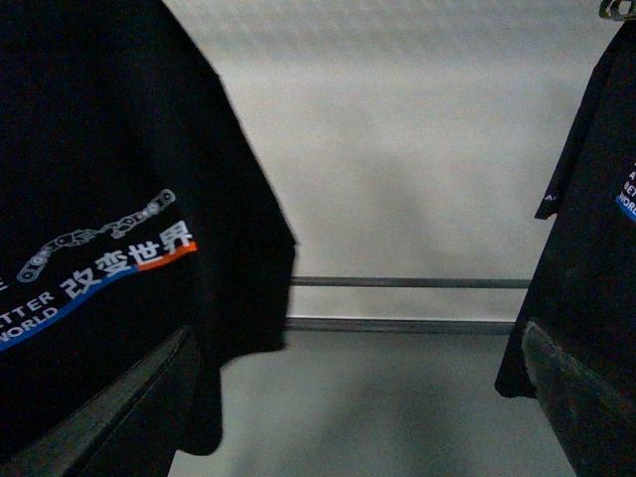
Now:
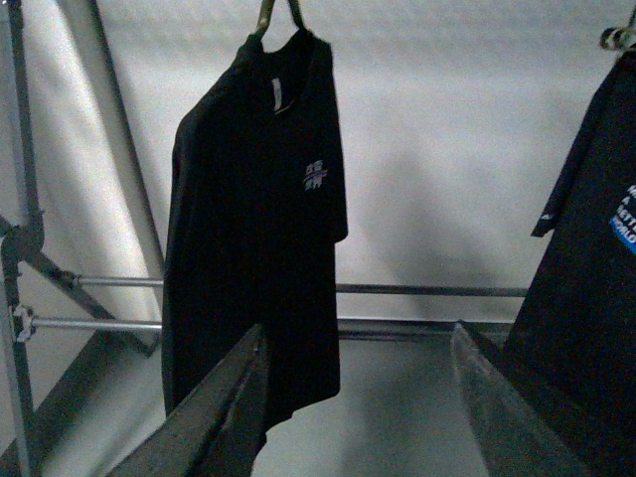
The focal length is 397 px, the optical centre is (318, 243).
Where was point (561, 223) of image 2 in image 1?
[566, 202]
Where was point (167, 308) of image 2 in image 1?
moved
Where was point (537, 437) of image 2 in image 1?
on the gripper
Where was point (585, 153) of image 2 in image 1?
[587, 130]
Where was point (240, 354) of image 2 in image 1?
on the gripper
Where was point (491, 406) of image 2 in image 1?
on the gripper
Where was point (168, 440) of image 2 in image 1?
on the gripper
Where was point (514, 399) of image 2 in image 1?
on the gripper
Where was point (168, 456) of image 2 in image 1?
on the gripper
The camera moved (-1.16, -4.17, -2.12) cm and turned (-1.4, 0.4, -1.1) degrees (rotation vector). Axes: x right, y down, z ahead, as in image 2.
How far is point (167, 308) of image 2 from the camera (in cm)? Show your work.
In image 1: it moved, so can't triangulate
Depth by eye ~ 30.6 cm
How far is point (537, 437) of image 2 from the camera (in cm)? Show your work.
In image 1: it moves with the camera, so can't triangulate
Depth by eye ~ 6.7 cm
